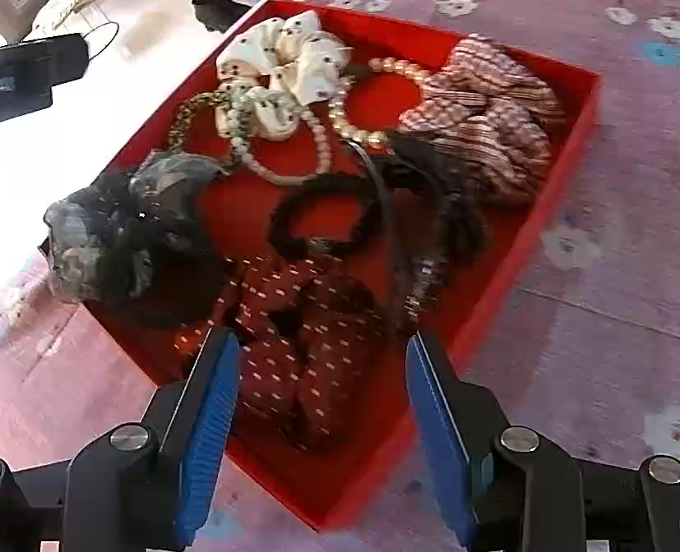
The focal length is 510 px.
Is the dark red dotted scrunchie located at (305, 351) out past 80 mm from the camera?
Yes
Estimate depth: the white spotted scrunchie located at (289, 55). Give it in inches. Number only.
11.4
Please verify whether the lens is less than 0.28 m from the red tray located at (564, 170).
Yes
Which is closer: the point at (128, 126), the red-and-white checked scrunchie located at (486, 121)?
red-and-white checked scrunchie located at (486, 121)
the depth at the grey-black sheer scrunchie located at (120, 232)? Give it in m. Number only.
0.239
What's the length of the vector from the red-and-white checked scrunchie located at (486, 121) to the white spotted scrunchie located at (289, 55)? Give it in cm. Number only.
13.7
